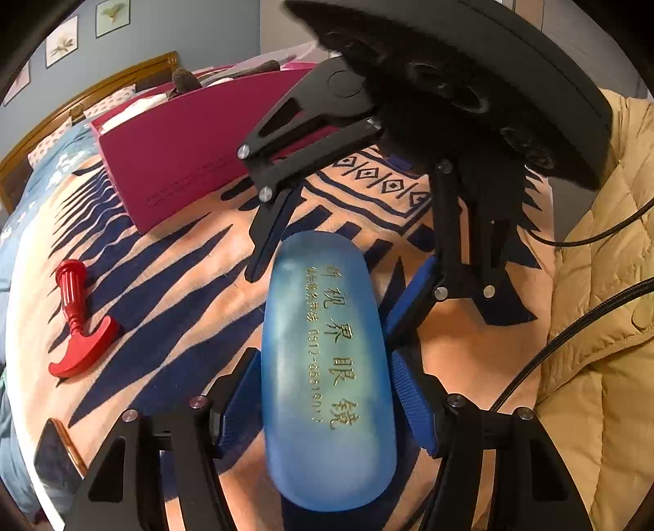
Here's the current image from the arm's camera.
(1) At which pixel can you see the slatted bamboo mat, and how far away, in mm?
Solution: There isn't a slatted bamboo mat in this view.
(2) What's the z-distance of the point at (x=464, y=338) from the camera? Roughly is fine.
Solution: 144 millimetres
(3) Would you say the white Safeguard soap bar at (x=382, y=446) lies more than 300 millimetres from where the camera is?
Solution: This image doesn't seem to have a white Safeguard soap bar in it.
